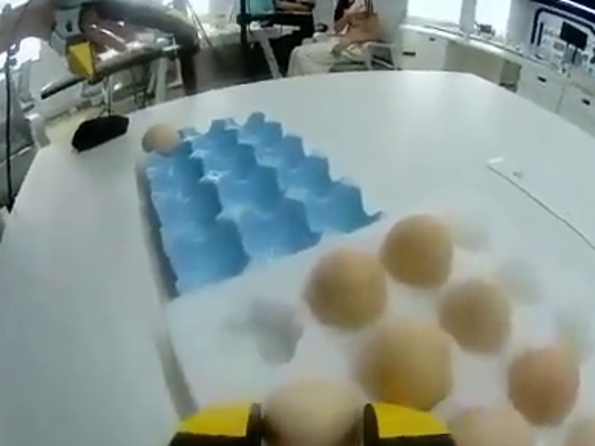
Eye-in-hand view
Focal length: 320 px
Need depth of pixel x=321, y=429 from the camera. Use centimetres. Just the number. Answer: 10.0
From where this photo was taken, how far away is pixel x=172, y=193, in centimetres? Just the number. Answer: 25.4
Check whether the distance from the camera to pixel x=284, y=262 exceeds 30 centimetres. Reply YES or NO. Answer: NO
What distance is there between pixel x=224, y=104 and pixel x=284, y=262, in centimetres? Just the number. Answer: 41.0
